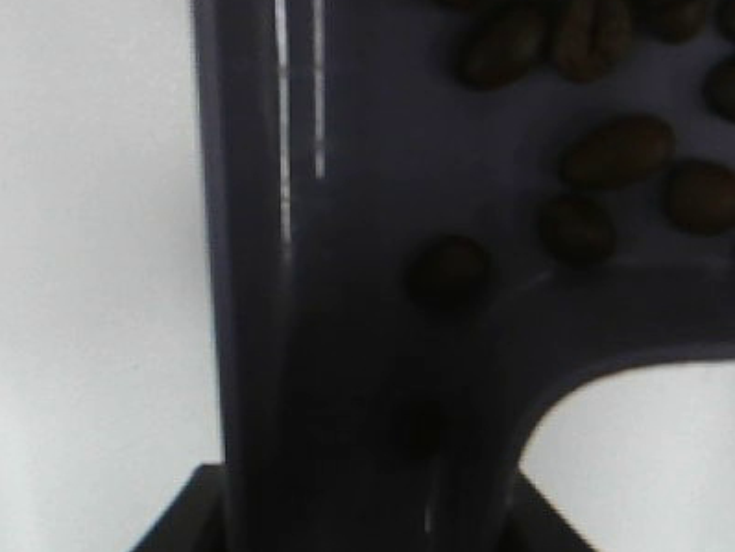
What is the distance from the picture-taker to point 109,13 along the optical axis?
16.2 centimetres

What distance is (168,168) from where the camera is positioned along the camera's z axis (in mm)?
171

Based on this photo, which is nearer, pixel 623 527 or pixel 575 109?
pixel 575 109

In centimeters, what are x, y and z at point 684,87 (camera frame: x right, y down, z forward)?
(5.0, -3.0, 14.5)

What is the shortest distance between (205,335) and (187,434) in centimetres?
2.2

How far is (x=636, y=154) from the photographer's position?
0.472ft

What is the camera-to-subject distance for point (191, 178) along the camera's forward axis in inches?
6.77

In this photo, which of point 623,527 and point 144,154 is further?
point 623,527

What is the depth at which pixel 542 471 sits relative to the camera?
0.195 metres

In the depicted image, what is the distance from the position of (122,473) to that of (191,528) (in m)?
0.097

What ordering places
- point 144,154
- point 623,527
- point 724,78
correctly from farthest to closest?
point 623,527
point 144,154
point 724,78

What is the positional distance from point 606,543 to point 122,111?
136 millimetres

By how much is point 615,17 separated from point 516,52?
16 millimetres

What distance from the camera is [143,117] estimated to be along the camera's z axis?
6.61 inches

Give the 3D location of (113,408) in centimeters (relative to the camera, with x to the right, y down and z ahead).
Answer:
(-5.1, 2.7, 18.3)

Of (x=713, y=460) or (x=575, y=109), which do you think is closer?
(x=575, y=109)

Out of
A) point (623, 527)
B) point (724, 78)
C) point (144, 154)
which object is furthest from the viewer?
point (623, 527)

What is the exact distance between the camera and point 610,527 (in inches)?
7.87

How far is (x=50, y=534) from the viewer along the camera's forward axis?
18.9cm

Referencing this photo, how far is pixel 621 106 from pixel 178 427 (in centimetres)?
10.6

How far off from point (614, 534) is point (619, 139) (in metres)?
0.097

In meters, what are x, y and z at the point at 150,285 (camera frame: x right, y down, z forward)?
(-0.042, 0.002, 0.177)

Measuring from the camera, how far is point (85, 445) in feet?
0.606
